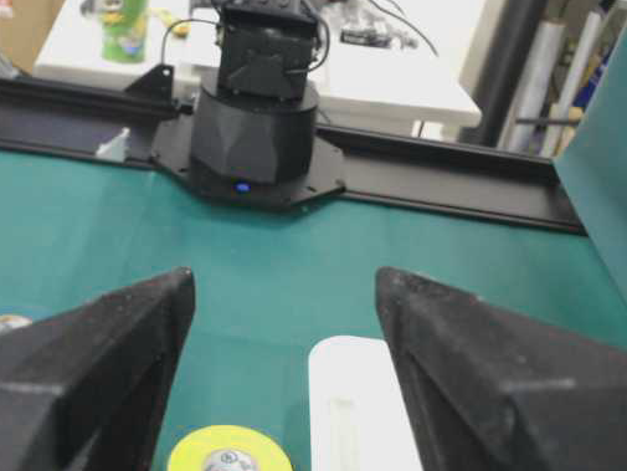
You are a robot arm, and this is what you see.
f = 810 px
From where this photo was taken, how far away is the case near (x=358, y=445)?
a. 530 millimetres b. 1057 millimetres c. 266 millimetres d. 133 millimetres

a. 530 millimetres

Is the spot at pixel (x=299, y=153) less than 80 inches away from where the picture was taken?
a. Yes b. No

a. Yes

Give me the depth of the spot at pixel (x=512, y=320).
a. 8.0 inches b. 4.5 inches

b. 4.5 inches

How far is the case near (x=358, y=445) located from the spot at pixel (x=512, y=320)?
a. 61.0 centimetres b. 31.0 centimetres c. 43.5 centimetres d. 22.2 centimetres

c. 43.5 centimetres

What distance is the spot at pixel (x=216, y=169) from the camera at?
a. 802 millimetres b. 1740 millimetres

a. 802 millimetres

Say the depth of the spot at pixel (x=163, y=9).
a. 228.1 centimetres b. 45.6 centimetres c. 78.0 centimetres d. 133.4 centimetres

d. 133.4 centimetres

